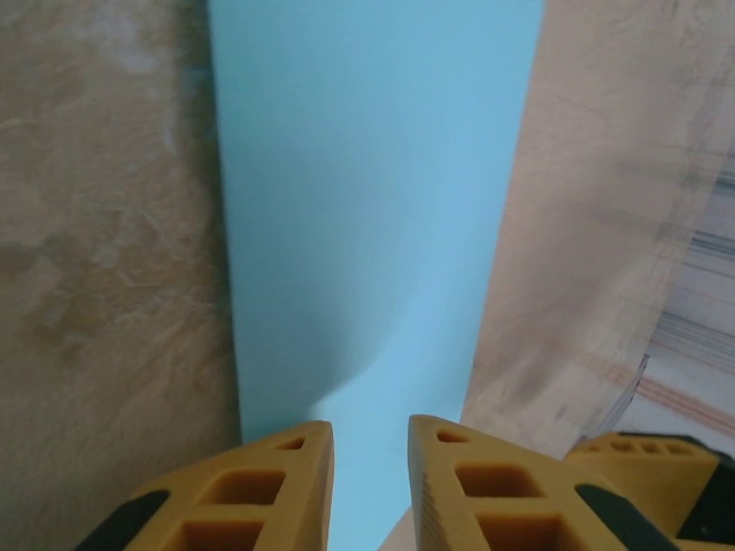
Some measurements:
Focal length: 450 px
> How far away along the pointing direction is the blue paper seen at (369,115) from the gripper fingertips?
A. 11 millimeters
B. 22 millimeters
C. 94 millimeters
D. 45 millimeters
B
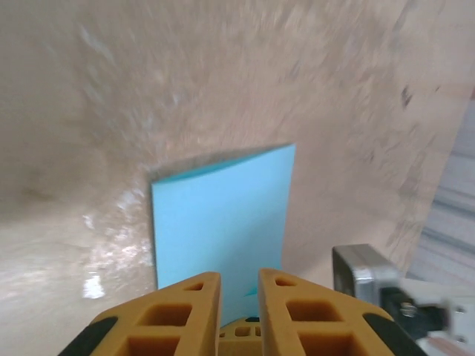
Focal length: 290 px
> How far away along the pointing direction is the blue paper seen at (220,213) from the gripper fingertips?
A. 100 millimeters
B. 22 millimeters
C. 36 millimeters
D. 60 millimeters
D
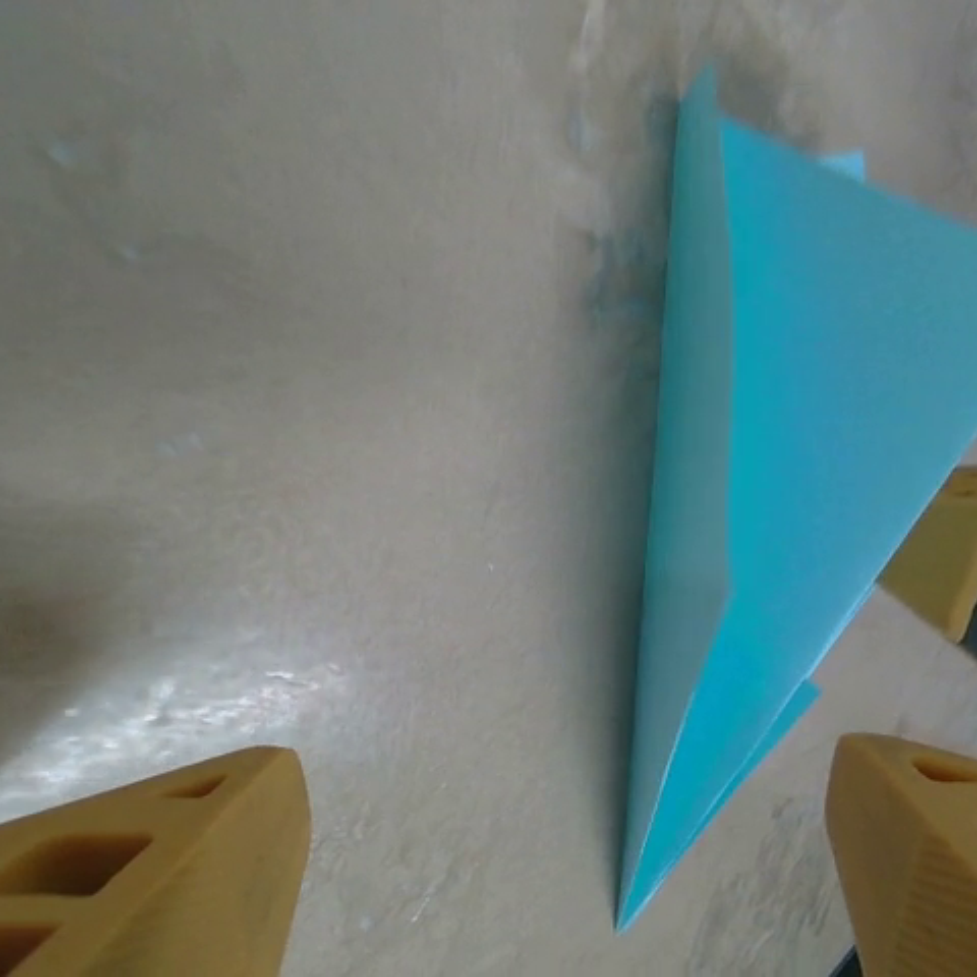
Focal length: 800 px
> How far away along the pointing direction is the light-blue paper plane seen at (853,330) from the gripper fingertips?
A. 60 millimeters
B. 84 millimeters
B
